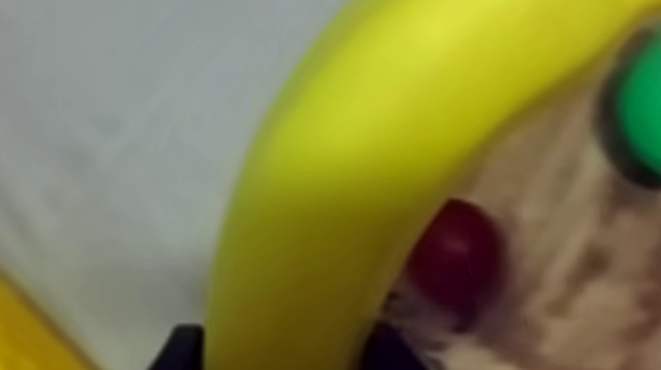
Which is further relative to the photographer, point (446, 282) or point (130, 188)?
point (130, 188)

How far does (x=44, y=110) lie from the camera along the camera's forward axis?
1.449ft

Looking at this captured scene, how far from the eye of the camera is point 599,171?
1.142ft

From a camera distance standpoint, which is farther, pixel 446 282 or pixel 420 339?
pixel 420 339

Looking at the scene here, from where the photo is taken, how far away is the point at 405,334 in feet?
1.169

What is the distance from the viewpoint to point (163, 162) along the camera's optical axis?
414mm

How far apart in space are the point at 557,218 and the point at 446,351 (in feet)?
0.309

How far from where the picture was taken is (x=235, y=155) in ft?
1.316

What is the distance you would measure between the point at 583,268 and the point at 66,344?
0.330 metres

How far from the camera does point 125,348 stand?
0.409 m

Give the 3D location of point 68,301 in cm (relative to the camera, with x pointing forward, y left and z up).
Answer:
(42.4, 17.6, -7.8)

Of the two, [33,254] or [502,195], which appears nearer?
[502,195]

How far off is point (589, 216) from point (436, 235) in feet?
0.316

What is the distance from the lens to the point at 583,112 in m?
0.353

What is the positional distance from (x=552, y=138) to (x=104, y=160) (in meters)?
0.279

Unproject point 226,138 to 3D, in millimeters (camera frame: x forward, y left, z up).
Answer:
(404, 63, 29)

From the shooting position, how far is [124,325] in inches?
16.17
